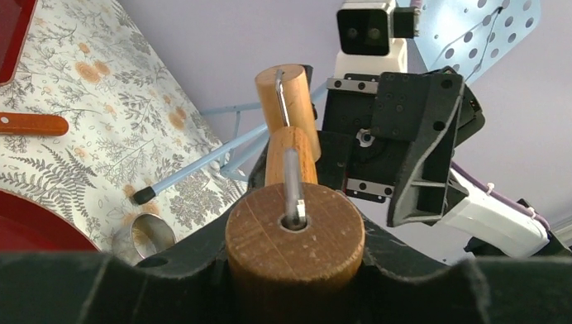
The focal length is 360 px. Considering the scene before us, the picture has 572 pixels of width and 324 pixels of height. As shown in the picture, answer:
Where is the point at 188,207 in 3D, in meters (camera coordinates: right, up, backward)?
(-0.159, -0.074, -0.593)

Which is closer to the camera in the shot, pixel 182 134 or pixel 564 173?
pixel 182 134

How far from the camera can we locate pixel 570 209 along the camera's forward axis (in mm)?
773

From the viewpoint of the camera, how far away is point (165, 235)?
484mm

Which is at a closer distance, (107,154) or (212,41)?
(107,154)

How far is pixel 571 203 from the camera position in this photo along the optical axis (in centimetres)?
76.8

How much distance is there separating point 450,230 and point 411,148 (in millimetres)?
698

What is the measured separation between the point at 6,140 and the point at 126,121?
0.196m

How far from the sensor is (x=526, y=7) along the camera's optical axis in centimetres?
62.5

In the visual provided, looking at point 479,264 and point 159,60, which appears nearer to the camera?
point 479,264

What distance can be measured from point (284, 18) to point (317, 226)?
0.732m

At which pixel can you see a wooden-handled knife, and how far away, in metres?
[6,121], 0.380 metres

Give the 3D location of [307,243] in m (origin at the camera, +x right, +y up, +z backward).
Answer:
(0.005, -0.018, -0.081)

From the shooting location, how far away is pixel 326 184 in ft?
0.930

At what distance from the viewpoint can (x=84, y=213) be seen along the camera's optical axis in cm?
42.1

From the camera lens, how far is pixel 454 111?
22.8 cm

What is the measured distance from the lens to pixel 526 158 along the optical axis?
752 mm

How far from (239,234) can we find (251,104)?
680 mm
